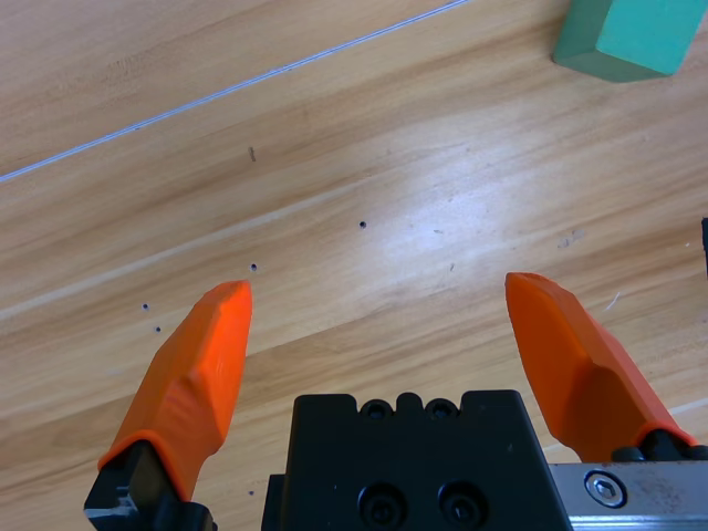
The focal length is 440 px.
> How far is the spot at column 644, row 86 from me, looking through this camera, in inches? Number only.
9.0
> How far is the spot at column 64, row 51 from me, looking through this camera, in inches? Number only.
8.3
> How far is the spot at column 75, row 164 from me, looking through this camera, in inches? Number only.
9.0
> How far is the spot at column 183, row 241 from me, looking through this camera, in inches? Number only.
9.6
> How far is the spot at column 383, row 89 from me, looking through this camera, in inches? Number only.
8.8
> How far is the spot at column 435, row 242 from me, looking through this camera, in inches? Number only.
9.9
